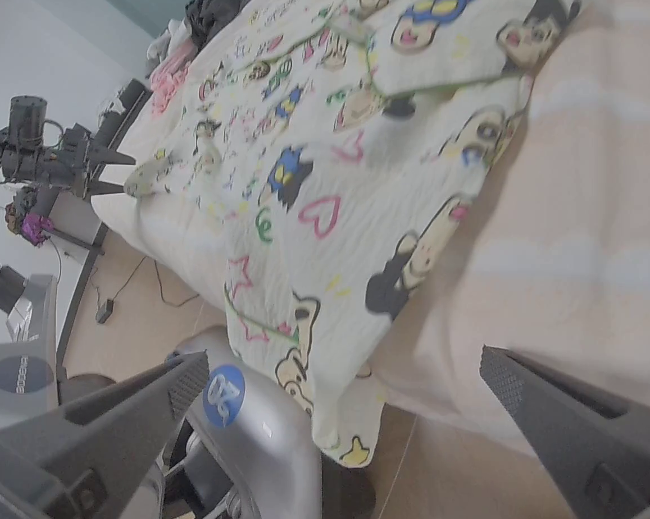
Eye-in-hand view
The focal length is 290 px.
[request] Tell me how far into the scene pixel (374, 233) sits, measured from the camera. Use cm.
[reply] That's 13.4 centimeters.
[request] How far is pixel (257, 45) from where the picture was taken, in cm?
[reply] It's about 34.5 centimeters away.
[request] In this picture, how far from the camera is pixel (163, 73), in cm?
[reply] Pixel (163, 73) sits about 73.5 centimeters away.
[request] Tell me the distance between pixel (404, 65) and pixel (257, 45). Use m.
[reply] Looks like 0.324 meters.
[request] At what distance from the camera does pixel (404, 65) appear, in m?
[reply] 0.134 meters, roughly.
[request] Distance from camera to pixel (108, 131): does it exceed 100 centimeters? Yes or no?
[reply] yes
